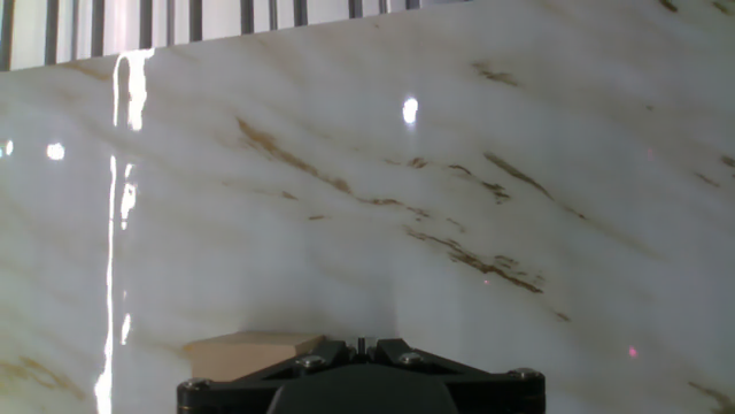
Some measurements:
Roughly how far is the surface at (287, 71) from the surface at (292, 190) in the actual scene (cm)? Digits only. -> 8.1
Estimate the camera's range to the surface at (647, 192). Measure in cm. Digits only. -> 30.1
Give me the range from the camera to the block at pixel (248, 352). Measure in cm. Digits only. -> 26.1
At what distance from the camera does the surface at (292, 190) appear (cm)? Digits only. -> 33.5
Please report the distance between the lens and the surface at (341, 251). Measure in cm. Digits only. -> 32.4
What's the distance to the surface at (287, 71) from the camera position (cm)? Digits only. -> 34.9
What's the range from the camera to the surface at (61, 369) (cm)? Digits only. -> 34.1
